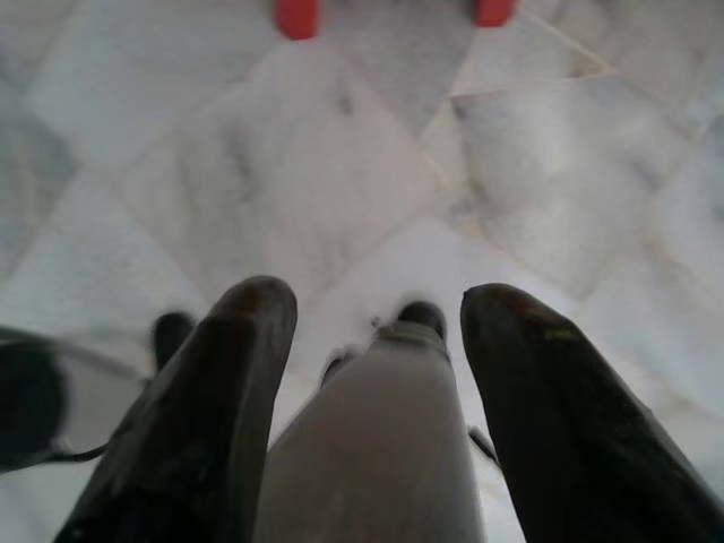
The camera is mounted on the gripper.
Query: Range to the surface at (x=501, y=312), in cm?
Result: 8.4 centimeters
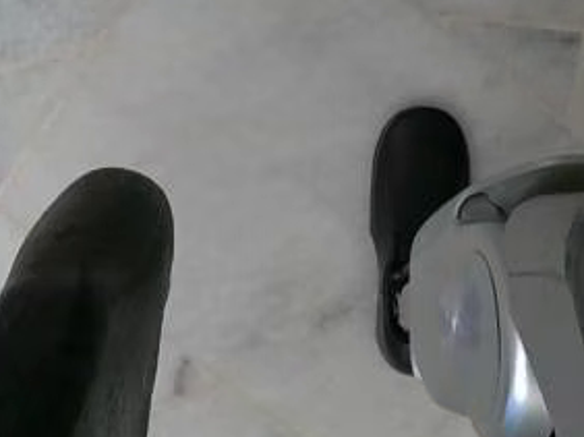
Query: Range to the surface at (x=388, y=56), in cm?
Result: 60.7 centimeters
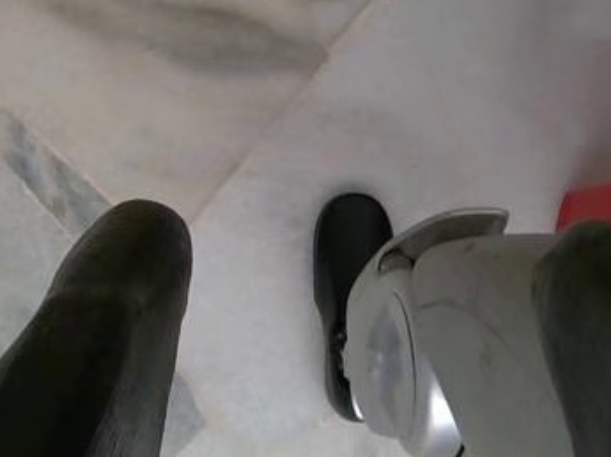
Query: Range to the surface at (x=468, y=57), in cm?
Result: 63.6 centimeters
